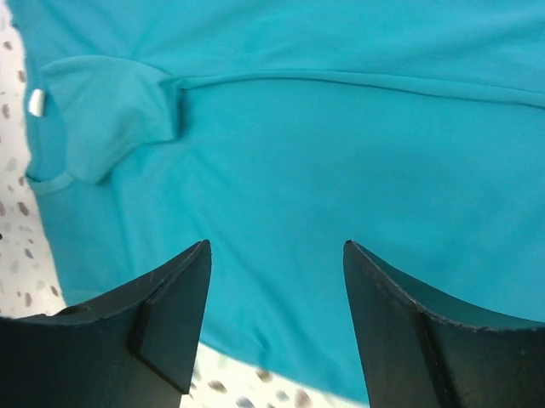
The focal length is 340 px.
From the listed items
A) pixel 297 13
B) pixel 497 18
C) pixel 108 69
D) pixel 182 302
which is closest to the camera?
pixel 182 302

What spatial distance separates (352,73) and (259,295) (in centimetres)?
19.0

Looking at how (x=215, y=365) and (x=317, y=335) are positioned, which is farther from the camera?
(x=215, y=365)

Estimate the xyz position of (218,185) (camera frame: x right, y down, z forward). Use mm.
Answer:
(-52, -20, 286)

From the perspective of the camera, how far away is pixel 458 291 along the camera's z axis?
0.229m

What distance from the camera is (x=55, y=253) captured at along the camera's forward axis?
15.08 inches

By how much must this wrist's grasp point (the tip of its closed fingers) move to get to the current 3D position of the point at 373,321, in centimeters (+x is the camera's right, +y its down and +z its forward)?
(3.1, 1.7, -4.6)

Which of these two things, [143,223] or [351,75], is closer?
[351,75]

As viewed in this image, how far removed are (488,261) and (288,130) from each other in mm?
166

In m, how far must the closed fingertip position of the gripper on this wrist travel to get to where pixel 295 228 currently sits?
0.118

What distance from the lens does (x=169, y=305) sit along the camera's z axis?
3.71 inches

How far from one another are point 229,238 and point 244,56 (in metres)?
0.148

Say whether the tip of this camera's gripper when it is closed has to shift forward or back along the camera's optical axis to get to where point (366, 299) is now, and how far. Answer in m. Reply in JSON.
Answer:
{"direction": "back", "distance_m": 0.038}

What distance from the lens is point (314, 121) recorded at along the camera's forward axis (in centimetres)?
24.7

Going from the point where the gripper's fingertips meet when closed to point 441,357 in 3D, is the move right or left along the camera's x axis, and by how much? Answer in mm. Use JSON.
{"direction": "right", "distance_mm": 31}

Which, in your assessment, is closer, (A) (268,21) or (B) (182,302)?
(B) (182,302)

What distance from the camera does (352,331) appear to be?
26.2 centimetres

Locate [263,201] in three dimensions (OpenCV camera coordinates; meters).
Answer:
(-0.013, -0.007, 0.272)

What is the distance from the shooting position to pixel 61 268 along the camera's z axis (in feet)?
1.256

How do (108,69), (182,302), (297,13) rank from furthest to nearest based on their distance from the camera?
(108,69) → (297,13) → (182,302)

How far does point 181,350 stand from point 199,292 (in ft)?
0.084

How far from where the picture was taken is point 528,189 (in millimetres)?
205

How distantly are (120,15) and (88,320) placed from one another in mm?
321

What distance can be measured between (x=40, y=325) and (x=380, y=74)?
0.231m

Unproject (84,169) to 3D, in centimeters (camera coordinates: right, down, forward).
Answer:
(-18.8, -3.8, 32.0)

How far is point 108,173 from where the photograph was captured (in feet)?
1.074

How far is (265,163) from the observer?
267 millimetres
